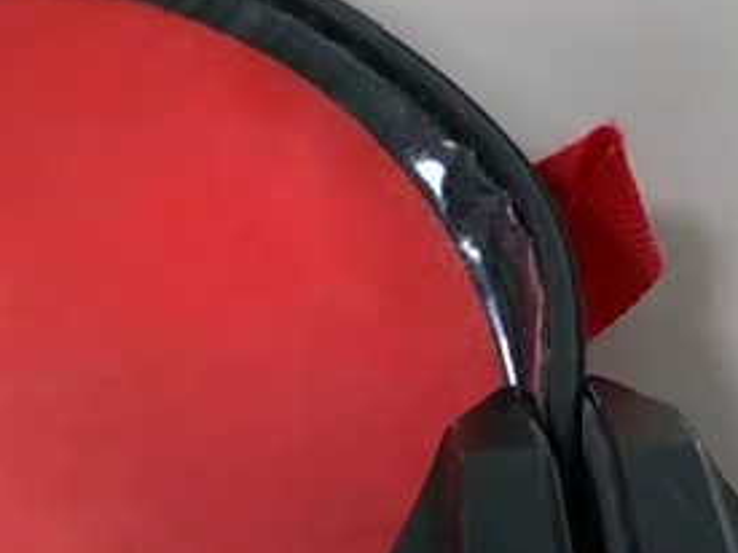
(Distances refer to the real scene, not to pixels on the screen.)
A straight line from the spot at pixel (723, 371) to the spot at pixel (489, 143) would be 4.0 cm long.
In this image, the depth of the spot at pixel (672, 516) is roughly 6.9 cm.
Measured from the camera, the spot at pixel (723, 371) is 12.3 cm away.
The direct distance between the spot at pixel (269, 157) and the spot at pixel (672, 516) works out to 6.9 cm.
